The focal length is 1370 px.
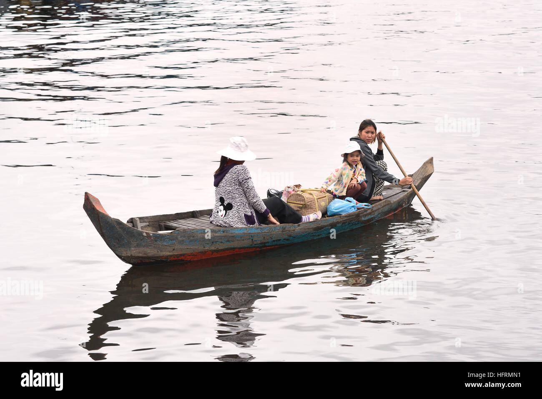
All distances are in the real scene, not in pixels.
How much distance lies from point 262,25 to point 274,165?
43725mm

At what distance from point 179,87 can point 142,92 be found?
172cm

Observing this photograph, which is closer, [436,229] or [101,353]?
[101,353]

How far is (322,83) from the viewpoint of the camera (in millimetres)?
42750

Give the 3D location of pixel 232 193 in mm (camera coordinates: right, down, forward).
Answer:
(-480, -70, 17000)

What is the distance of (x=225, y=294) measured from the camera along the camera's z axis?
15.8 m

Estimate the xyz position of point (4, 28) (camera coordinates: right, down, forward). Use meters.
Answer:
(-12.85, -8.23, 65.81)

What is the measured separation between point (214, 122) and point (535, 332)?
20318 millimetres

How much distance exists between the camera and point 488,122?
108ft

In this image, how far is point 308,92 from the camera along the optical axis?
4009cm

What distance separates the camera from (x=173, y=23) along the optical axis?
70187 mm

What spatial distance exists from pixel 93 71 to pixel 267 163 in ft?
69.0

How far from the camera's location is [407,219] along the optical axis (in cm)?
2125

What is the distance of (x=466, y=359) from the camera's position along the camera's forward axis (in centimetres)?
1262

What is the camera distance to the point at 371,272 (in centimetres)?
1702

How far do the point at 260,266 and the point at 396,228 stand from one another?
11.9 ft

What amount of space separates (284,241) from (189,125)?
49.9 feet

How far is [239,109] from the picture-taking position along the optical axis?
36.1 meters

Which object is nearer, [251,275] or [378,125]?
[251,275]

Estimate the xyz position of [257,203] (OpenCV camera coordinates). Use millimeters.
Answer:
(-171, 45, 17187)
